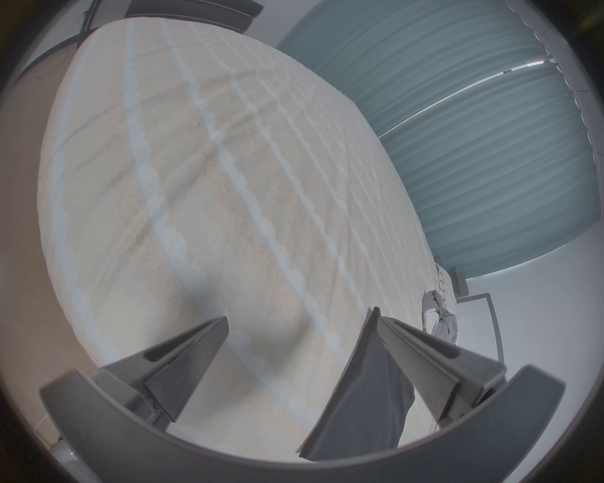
Q1. Looking at this photo, what's the depth of point [169, 174]? Reply in plain English.
A1. It's 100 mm away.

Q2. Estimate the camera's range to point [242, 356]. Reply in plain English.
A2. Somewhere near 99 mm.

Q3. Which is further off, point [387, 125] or point [412, 211]? Reply in plain English.
A3. That's point [387, 125].

Q4. is point [211, 332] nearer to camera compared to point [358, 179]
True or false?
A4. true

Q5. distance from camera to point [353, 191]? Reply in plain English.
A5. I'd say 308 mm.

